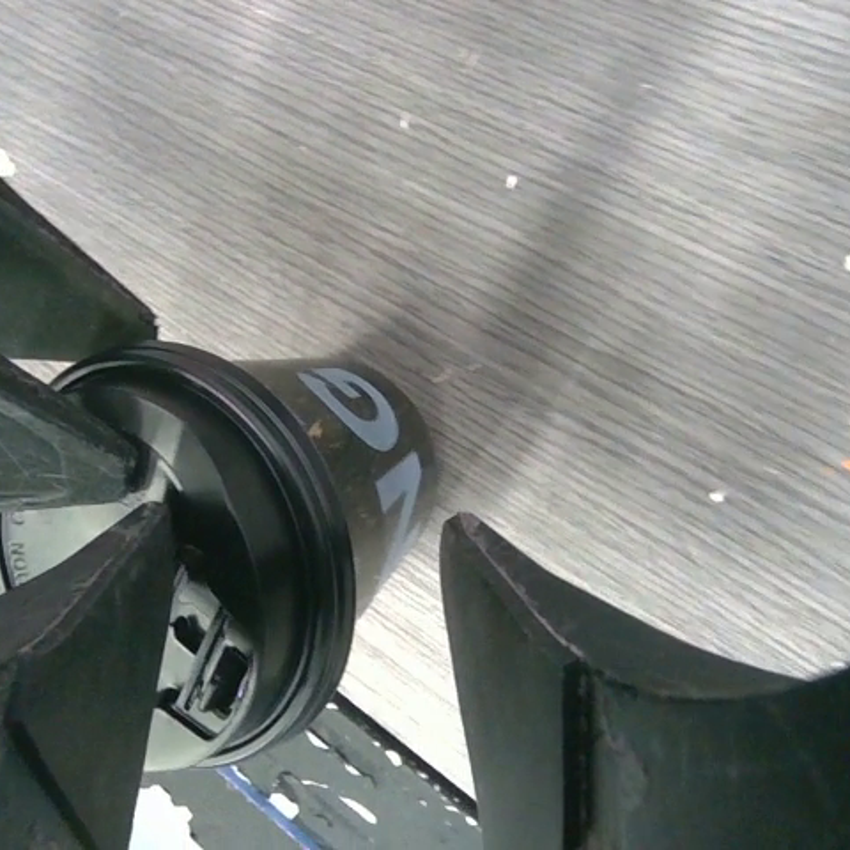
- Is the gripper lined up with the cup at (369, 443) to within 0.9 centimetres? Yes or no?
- no
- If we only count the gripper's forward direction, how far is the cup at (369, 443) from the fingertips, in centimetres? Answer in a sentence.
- Moving straight along its axis, the tool tip reaches the level of the cup at (369, 443) after 3.3 centimetres.
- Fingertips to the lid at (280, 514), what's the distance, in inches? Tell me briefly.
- The lid at (280, 514) lies roughly 0.4 inches from the fingertips.
